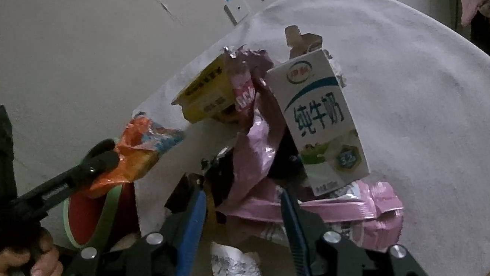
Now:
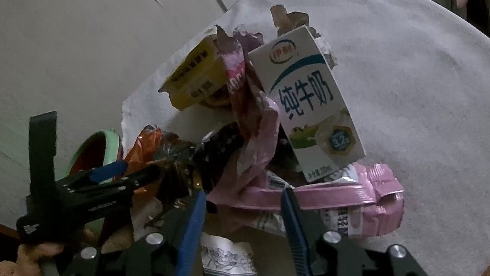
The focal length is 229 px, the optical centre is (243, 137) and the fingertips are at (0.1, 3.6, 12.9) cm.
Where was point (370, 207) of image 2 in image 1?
[371, 222]
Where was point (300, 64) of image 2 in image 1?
[316, 85]
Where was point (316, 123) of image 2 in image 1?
[327, 141]
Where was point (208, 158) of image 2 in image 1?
[221, 172]
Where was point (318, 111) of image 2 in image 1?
[329, 130]
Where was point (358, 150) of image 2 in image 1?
[363, 168]
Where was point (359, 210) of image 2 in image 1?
[360, 225]
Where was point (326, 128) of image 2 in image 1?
[335, 147]
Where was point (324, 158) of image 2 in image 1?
[332, 174]
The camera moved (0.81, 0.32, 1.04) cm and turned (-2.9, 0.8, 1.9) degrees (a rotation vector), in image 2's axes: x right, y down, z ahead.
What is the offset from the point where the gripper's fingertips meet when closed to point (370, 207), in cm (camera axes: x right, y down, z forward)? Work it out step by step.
Match in image 1: (371, 222)
Lens distortion: too large to triangulate
Estimated depth ≈ 12.8 cm
Right of the camera ≈ 8.3 cm
Down from the camera ≈ 4.5 cm
Offset = (right, down, depth) - fingertips = (8.3, 4.5, 12.8) - (0.1, 3.6, 12.9) = (8.2, 0.9, -0.1) cm
Is that point where the fingertips would close? no
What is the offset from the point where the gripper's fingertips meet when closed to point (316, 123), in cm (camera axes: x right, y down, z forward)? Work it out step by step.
Match in image 1: (327, 141)
Lens distortion: small
Without the rotation = (327, 141) rotated by (2.9, -0.8, -1.9) degrees = (323, 127)
Disparity in x = 323 - 316 = 7 px, too small to triangulate
Estimated depth ≈ 15.1 cm
Right of the camera ≈ 5.0 cm
Down from the camera ≈ -1.0 cm
Offset = (right, down, depth) - fingertips = (5.0, -1.0, 15.1) - (0.1, 3.6, 12.9) = (4.9, -4.6, 2.2) cm
Is that point where the fingertips would close? no
